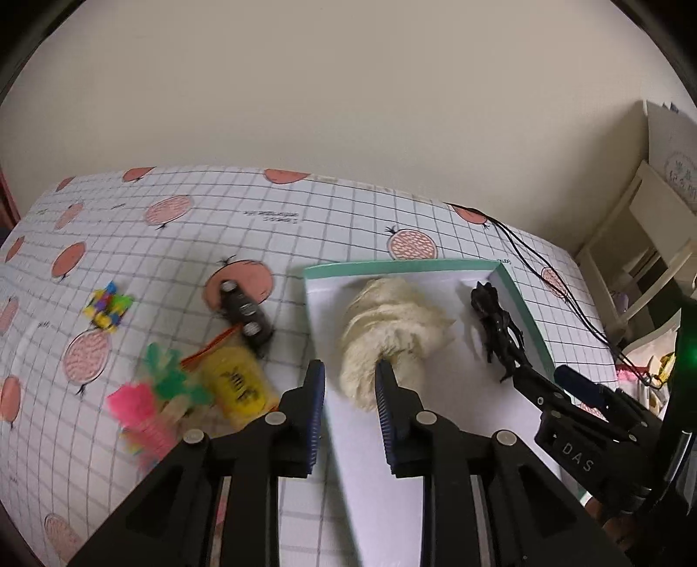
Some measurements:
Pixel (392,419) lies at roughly 3.1 inches from the camera.
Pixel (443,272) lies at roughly 10.4 inches from the camera.
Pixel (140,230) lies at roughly 10.1 inches from the camera.
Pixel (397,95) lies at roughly 11.6 inches from the camera.
